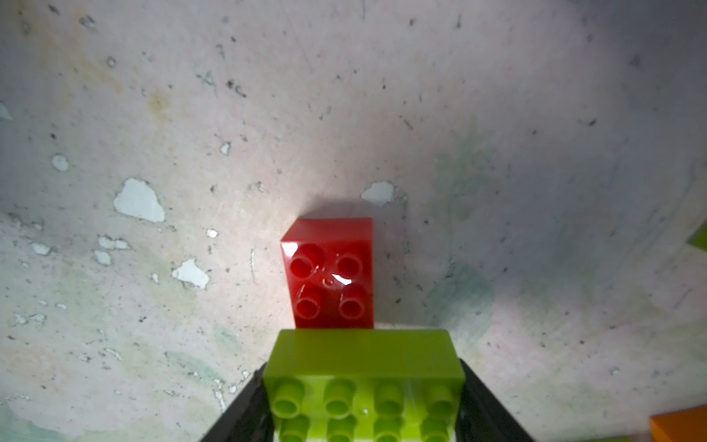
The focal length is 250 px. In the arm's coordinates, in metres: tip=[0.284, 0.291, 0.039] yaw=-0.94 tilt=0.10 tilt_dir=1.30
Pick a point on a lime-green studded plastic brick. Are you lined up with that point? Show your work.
Lime-green studded plastic brick: at (357, 384)
Going straight down, the gripper lands at: (358, 369)
Error right in the picture ≈ 0.000 m
Error up in the picture ≈ 0.017 m (measured in the arm's xy plane; from this camera angle, the point appears below the landing spot)
Picture right, in the arm's axes = (cos(yaw), sin(yaw)) = (cos(-0.94), sin(-0.94)) = (0.590, -0.808)
Picture up, in the arm's axes = (-sin(yaw), cos(yaw)) = (0.808, 0.590)
Move = error right × picture right + error up × picture up = 0.000 × (0.590, -0.808) + 0.017 × (0.808, 0.590) = (0.014, 0.010) m
Target = tip + move = (0.284, 0.291) + (0.014, 0.010) = (0.298, 0.301) m
Length of the move = √(0.014² + 0.010²) = 0.017 m
Lined up (within 0.02 m)? 0.017 < 0.02, so yes
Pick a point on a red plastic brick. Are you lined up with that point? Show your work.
Red plastic brick: at (335, 302)
Going straight down, the gripper lands at: (358, 369)
Error right in the picture ≈ -0.008 m
Error up in the picture ≈ 0.028 m
Picture right, in the arm's axes = (cos(yaw), sin(yaw)) = (cos(-0.94), sin(-0.94)) = (0.590, -0.808)
Picture up, in the arm's axes = (-sin(yaw), cos(yaw)) = (0.808, 0.590)
Move = error right × picture right + error up × picture up = -0.008 × (0.590, -0.808) + 0.028 × (0.808, 0.590) = (0.018, 0.023) m
Target = tip + move = (0.284, 0.291) + (0.018, 0.023) = (0.302, 0.314) m
Length of the move = √(0.018² + 0.023²) = 0.029 m
Lined up (within 0.02 m)? 0.029 ≥ 0.02, so no
